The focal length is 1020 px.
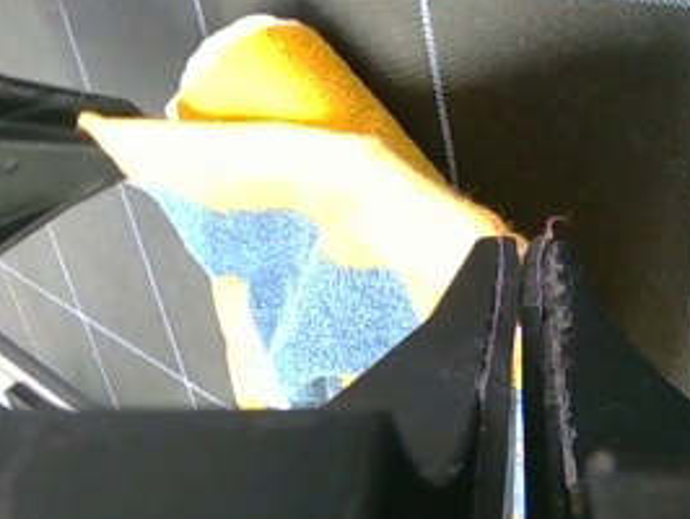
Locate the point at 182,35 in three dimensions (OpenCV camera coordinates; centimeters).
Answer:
(-5.4, -7.6, 34.9)

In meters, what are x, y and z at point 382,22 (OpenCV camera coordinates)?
(0.010, -0.062, 0.262)

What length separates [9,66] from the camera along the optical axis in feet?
1.609

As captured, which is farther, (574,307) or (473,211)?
(473,211)

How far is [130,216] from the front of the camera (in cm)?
46.1

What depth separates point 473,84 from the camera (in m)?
0.246

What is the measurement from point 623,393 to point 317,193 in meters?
0.188

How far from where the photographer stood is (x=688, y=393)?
23.9cm

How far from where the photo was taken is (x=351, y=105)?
270mm

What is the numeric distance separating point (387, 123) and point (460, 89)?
2.7 cm

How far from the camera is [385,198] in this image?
0.825 feet

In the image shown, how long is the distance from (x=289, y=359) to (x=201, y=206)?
5.2cm

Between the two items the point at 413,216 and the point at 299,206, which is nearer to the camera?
the point at 413,216

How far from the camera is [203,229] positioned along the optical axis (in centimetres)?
31.9

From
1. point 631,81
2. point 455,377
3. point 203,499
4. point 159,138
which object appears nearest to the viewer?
point 203,499

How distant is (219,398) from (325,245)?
21.5cm

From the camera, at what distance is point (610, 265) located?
0.239m

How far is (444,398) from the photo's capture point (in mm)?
88

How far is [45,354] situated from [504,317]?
598 mm

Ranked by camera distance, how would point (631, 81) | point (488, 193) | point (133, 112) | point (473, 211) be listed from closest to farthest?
point (631, 81), point (473, 211), point (488, 193), point (133, 112)

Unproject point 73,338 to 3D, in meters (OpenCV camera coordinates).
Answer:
(-0.148, 0.042, 0.614)

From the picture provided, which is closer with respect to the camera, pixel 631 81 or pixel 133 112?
pixel 631 81
